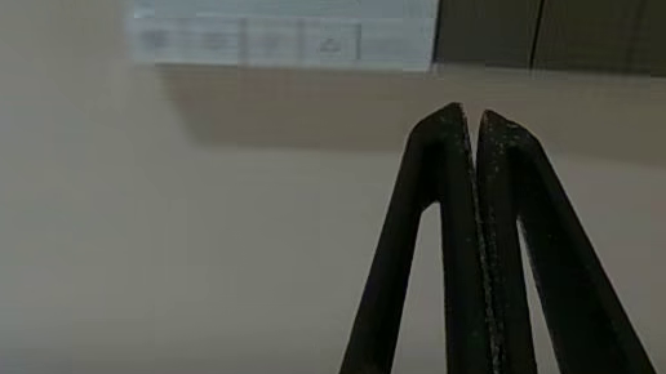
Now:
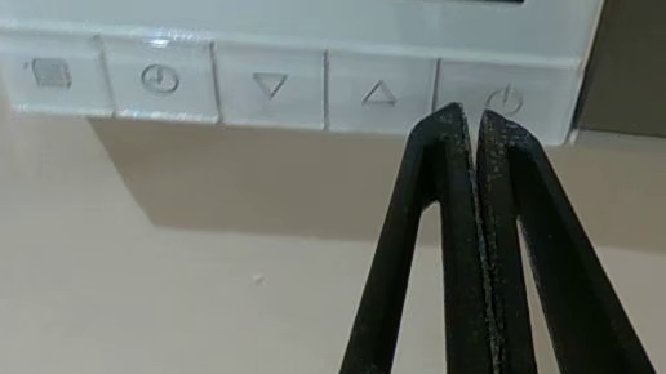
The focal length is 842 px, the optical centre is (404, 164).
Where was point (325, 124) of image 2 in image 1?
[299, 63]
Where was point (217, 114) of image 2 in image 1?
[242, 59]
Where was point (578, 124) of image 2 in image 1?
[435, 59]
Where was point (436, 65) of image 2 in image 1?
[358, 28]
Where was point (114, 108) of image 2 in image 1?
[187, 58]
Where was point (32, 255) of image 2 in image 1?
[116, 168]
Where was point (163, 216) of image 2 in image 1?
[201, 136]
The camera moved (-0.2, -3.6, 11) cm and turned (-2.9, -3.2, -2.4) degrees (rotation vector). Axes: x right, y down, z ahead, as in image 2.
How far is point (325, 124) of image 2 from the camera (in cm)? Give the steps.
Match in image 1: (299, 63)
Lens distortion: small
Corrected for the turn = (299, 63) rotated by (2.9, 3.2, 2.4) degrees = (351, 17)
Parallax in y = 17 - 124 = -107 px
Pixels from centre = 17 - 164 = -147 px
Depth = (focal length · move down - pixels from centre · move ahead) / parallax = (842 · (-3.6) - (-147) · 11) / (-107) = (-3031.2 - (-1617)) / (-107) = -1414.2 / (-107) = 13.2 cm
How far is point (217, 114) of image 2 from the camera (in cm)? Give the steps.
Match in image 1: (242, 59)
Lens distortion: small
Corrected for the turn = (242, 59) rotated by (2.9, 3.2, 2.4) degrees = (295, 11)
Parallax in y = 11 - 114 = -103 px
Pixels from centre = 11 - 164 = -153 px
Depth = (focal length · move down - pixels from centre · move ahead) / parallax = (842 · (-3.6) - (-153) · 11) / (-103) = (-3031.2 - (-1683)) / (-103) = -1348.2 / (-103) = 13.1 cm
